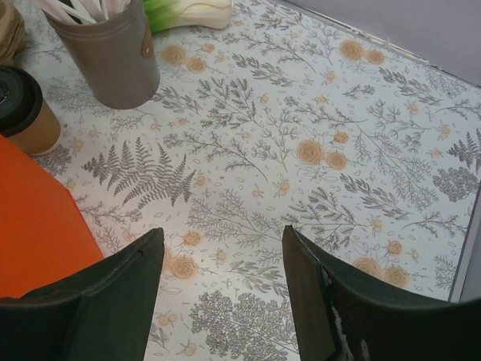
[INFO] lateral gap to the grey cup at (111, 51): 5.2 in left.
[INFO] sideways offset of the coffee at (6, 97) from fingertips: 9.6 in left.
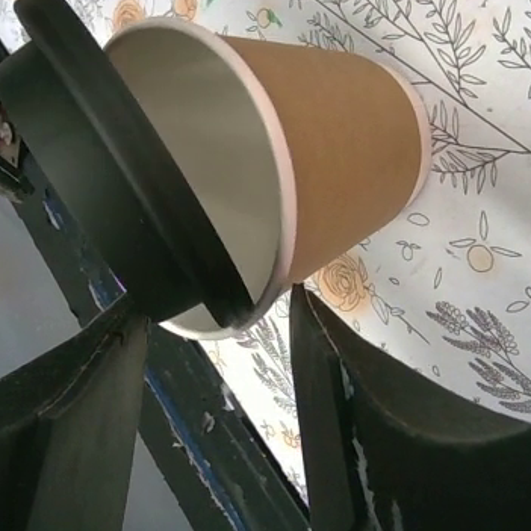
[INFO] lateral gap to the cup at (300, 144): 0.7 in right.
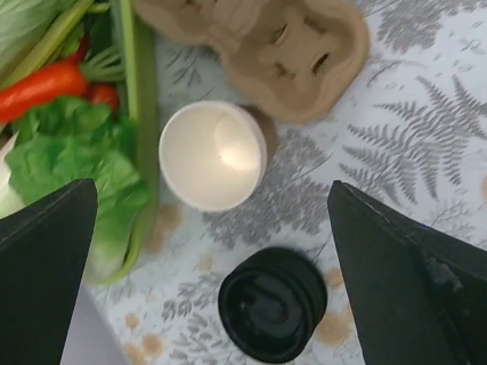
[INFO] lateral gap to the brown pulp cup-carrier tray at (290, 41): 2.5 in right.
